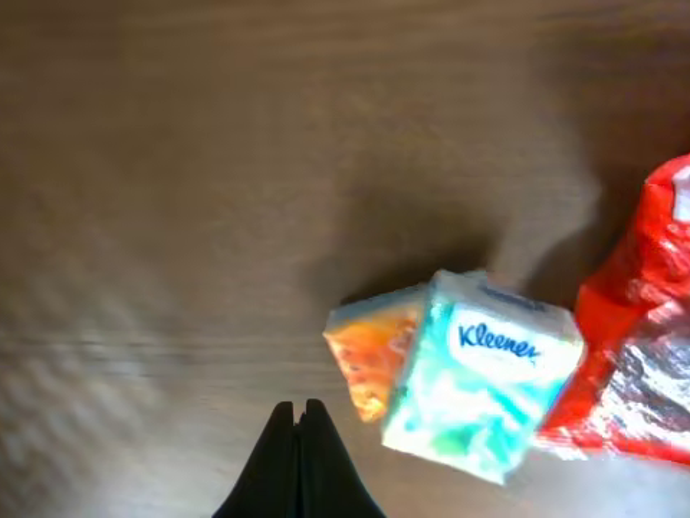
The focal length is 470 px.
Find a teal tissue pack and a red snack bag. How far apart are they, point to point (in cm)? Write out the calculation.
Teal tissue pack: pixel (496, 346), depth ≈ 16.5 cm
Red snack bag: pixel (663, 400), depth ≈ 17.5 cm
Difference across the image ≈ 7.2 cm
Depth difference = 17.5 − 16.5 = 1.0 cm
Total distance = √(difference across the image² + depth difference²) = √(7.2² + 1.0²) = 7.3 cm
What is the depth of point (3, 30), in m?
0.224
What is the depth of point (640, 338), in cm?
17.0
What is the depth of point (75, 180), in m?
0.244
